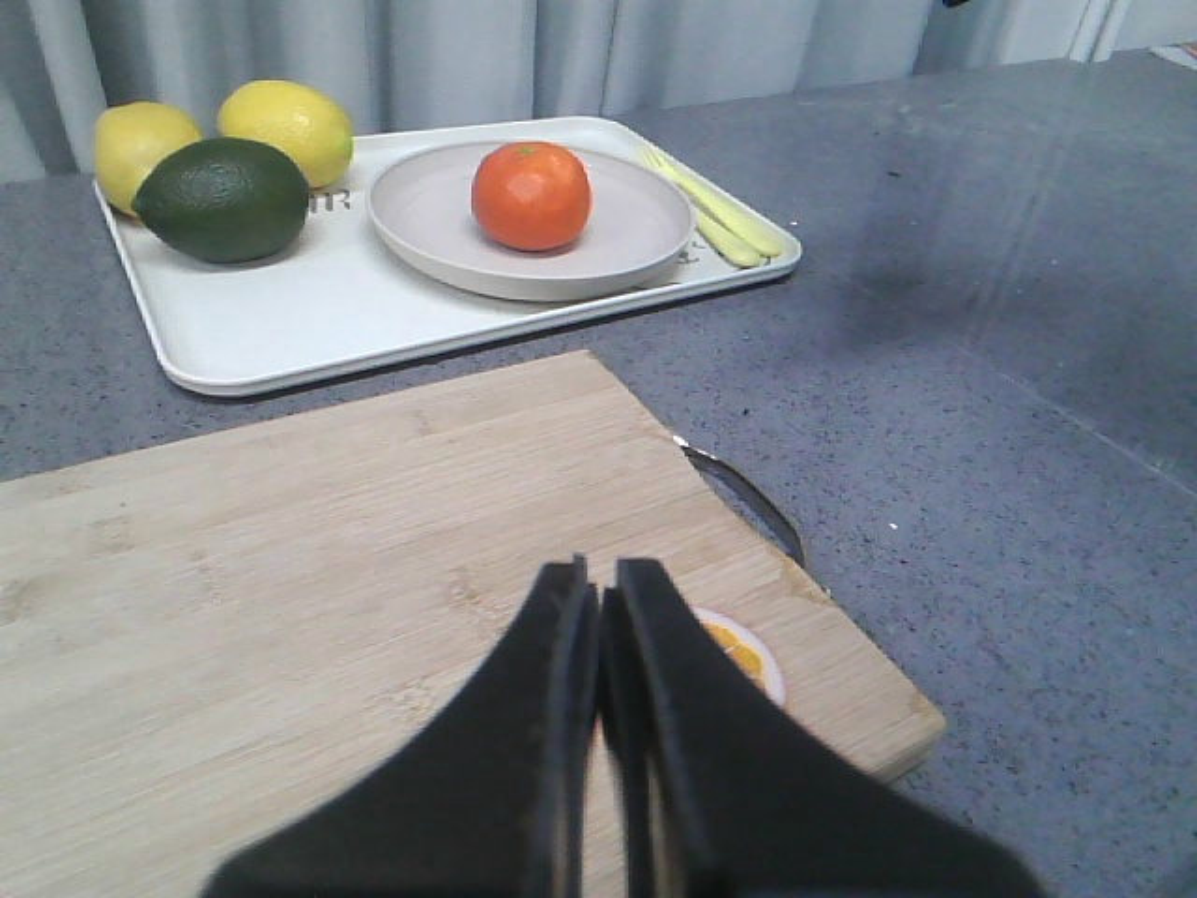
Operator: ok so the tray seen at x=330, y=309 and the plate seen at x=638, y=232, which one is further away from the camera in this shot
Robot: The farther one is the plate.
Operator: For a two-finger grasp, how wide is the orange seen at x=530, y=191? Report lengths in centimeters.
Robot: I'd estimate 6.8 cm.
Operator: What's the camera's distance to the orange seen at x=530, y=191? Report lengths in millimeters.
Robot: It's about 520 mm away.
